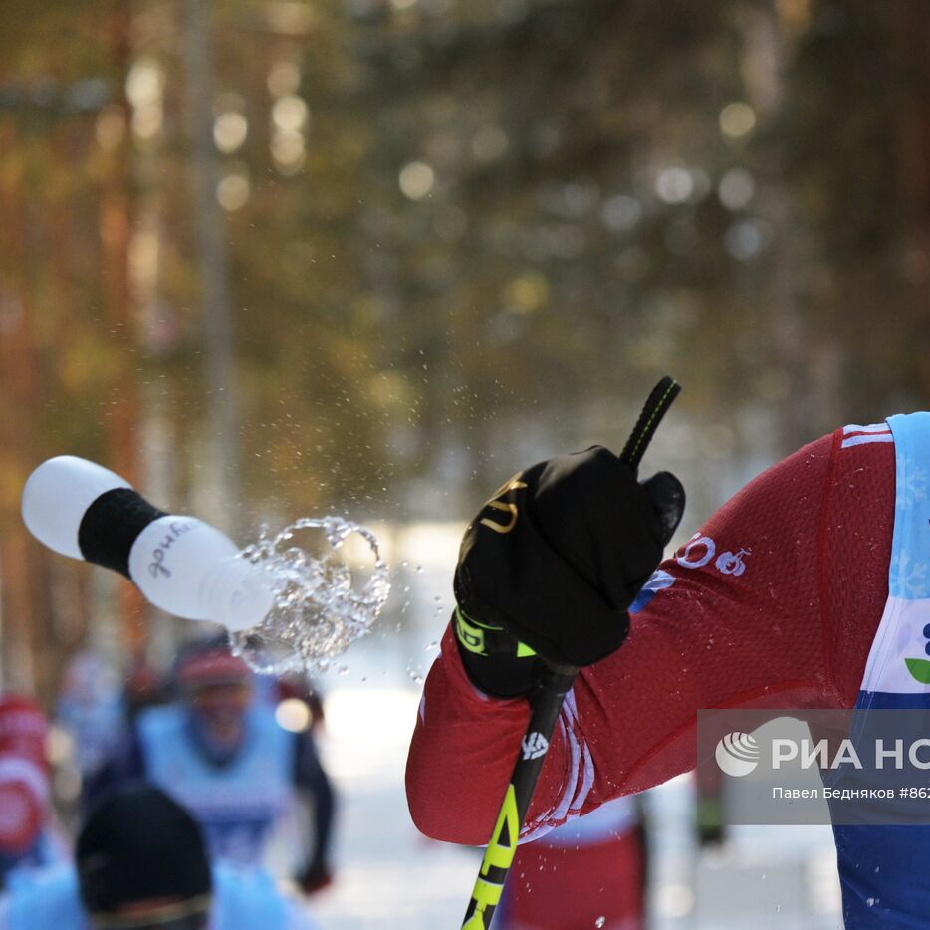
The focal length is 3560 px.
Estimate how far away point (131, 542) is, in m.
4.406
